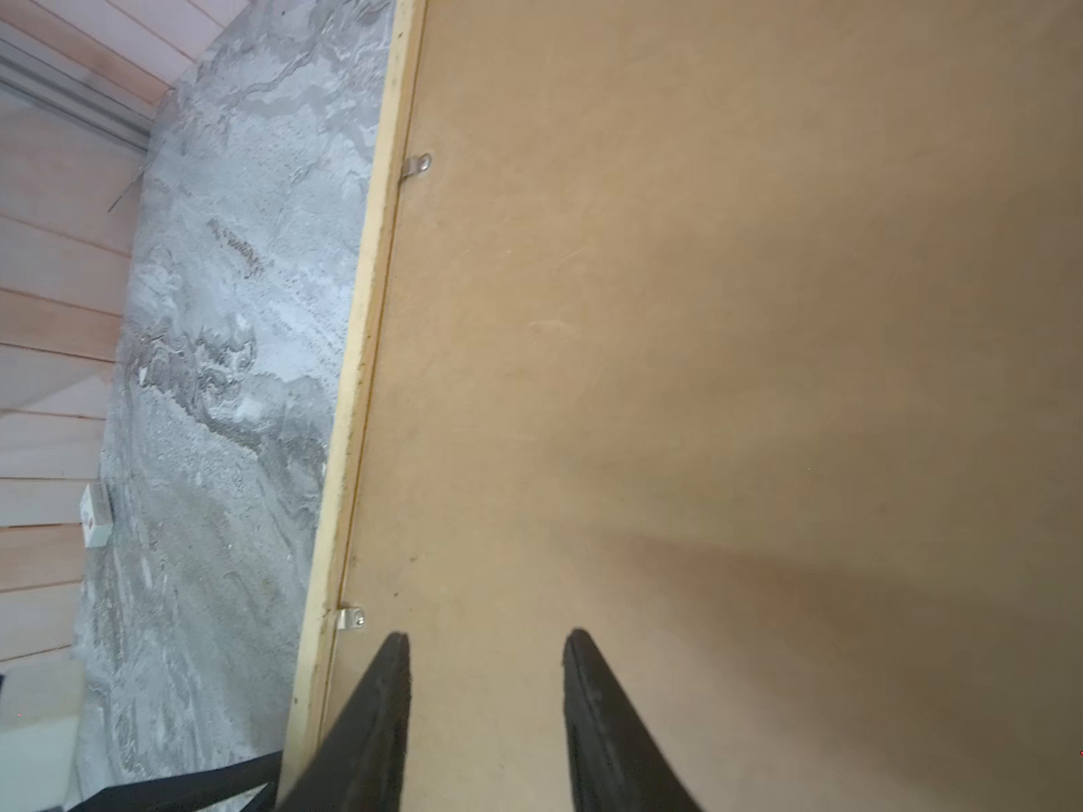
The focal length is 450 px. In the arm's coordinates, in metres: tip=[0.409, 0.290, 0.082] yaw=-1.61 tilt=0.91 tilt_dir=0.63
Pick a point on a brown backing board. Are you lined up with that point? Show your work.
Brown backing board: pixel (762, 415)
Spot straight below the gripper: (599, 603)
Offset right in the picture: about 0.049 m
Offset up in the picture: about 0.049 m
Picture right, in the arm's axes = (cos(yaw), sin(yaw)) = (cos(-1.61), sin(-1.61)) = (-0.039, -0.999)
Picture up, in the arm's axes = (-sin(yaw), cos(yaw)) = (0.999, -0.039)
Move = offset right * picture right + offset up * picture up = 0.049 * (-0.039, -0.999) + 0.049 * (0.999, -0.039) = (0.047, -0.051) m
Target = tip + move = (0.409, 0.290) + (0.047, -0.051) = (0.456, 0.239) m
Distance to move = sqrt(0.047^2 + (-0.051)^2) = 0.069 m
Lined up (within 0.02 m)? 0.069 >= 0.02, so no
